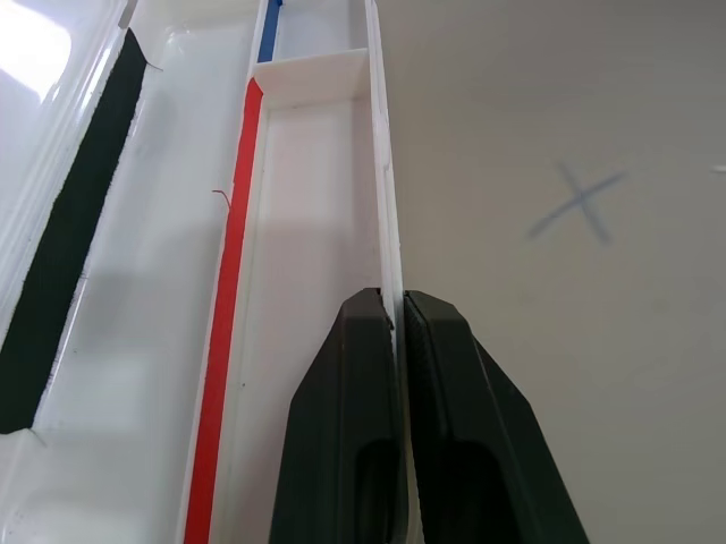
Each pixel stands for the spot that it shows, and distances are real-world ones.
The distance separating the spot at pixel column 328, row 277 and the spot at pixel column 259, row 330 is roughly 2.2 cm.
Of the spot at pixel column 155, row 95 and the spot at pixel column 64, row 453, the lower depth value goes to the spot at pixel column 64, row 453.
The straight-line distance between the spot at pixel column 16, row 524 and the spot at pixel column 23, row 229 is 6.7 cm.
By my estimate, the spot at pixel column 250, row 330 is 11.2 cm from the camera.
Going straight from the spot at pixel column 64, row 453 to the spot at pixel column 155, row 95 covers 12.0 cm.
The scene depth at the spot at pixel column 328, row 277 is 11.8 cm.
The spot at pixel column 23, row 229 lies at roughly 10.8 cm from the camera.
The scene depth at the spot at pixel column 16, row 524 is 9.5 cm.
